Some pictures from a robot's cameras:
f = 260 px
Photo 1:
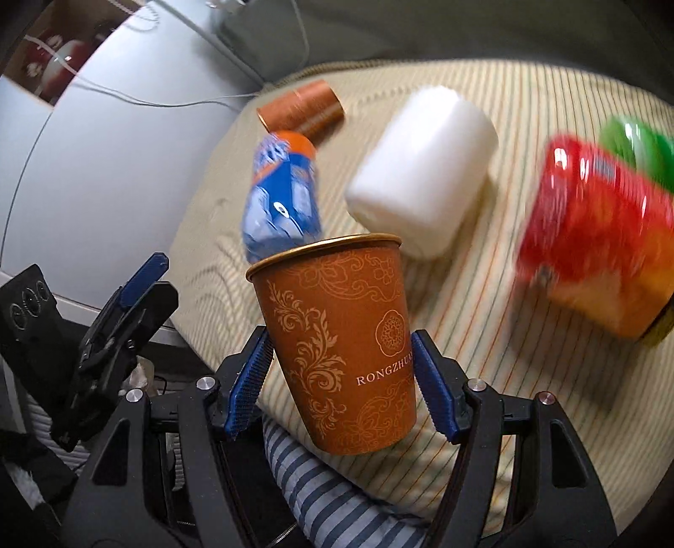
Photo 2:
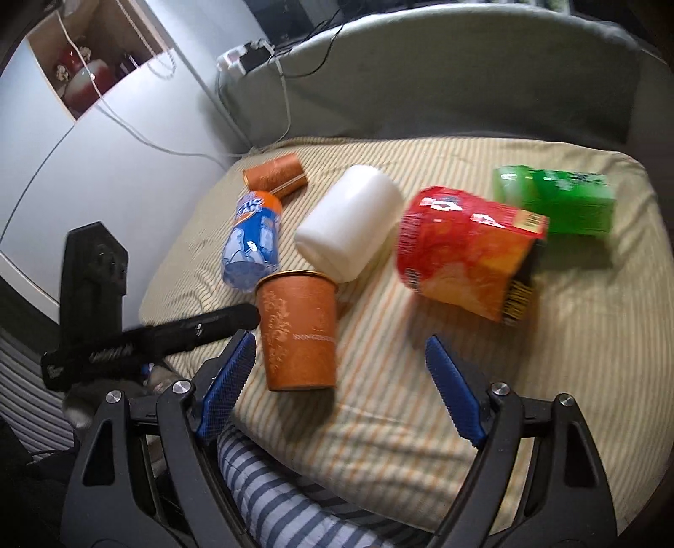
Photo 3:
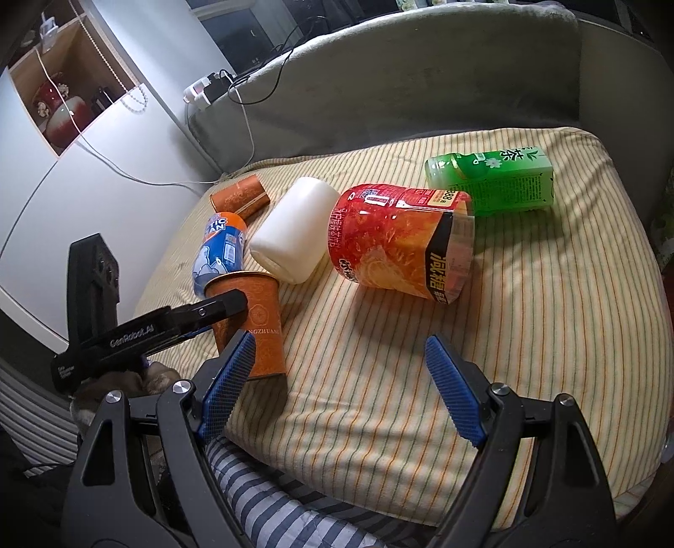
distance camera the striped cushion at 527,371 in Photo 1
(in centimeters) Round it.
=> 11 centimetres
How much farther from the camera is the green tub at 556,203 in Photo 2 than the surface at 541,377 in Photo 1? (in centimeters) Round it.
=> 4 centimetres
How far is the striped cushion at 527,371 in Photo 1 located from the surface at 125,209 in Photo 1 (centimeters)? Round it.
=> 61 centimetres
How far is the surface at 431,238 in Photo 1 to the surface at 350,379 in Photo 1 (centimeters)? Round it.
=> 8 centimetres
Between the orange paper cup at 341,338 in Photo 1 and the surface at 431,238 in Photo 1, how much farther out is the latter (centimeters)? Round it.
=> 4 centimetres
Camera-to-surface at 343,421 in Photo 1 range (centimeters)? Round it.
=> 8 centimetres
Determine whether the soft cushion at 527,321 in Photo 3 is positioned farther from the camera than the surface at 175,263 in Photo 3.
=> nope
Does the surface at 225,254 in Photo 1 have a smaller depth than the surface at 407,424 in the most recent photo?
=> nope
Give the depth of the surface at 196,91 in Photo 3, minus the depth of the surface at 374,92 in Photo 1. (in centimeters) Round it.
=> 19 centimetres
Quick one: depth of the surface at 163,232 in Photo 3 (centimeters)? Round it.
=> 56 centimetres
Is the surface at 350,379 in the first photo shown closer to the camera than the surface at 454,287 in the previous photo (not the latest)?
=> yep
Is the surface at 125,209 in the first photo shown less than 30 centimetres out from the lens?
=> nope
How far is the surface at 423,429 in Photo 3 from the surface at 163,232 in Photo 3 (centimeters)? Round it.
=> 69 centimetres
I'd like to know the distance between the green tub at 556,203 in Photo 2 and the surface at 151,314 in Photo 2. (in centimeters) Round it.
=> 60 centimetres
